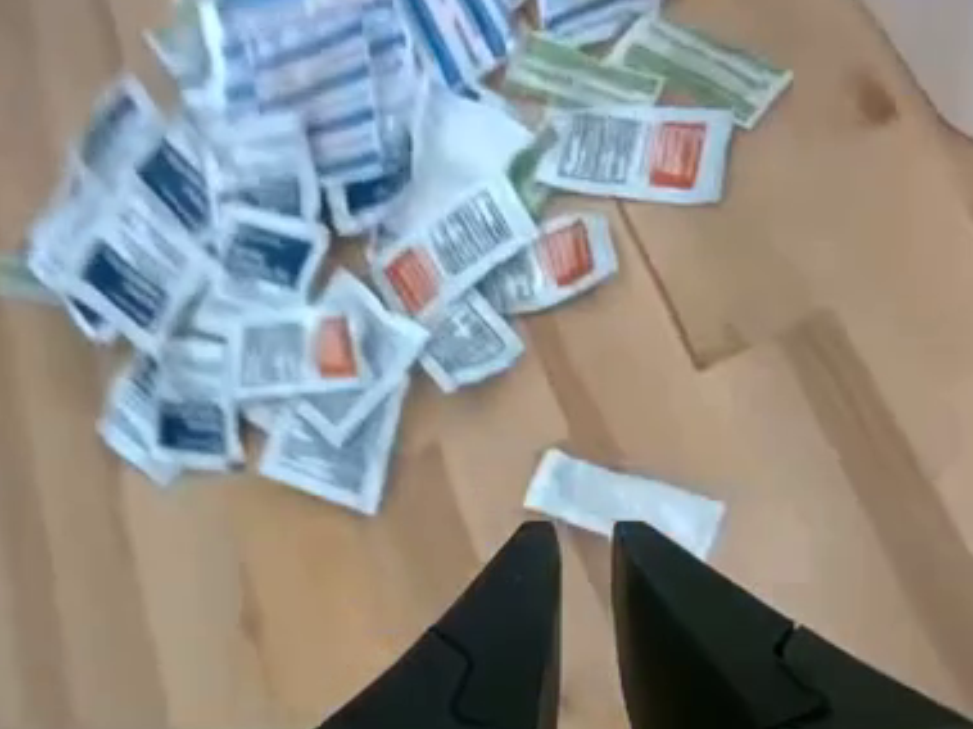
### I need the length of the orange-printed packet at (568, 263).
I'd guess 46 mm.

### Camera distance of the small white packet at (581, 494)?
261 mm.

### Determine the distance from the small white packet at (581, 494) to the orange-printed packet at (568, 263).
roughly 77 mm

### How far does the orange-printed packet at (568, 263) lie from the point of view of this shot?
It's about 278 mm away.

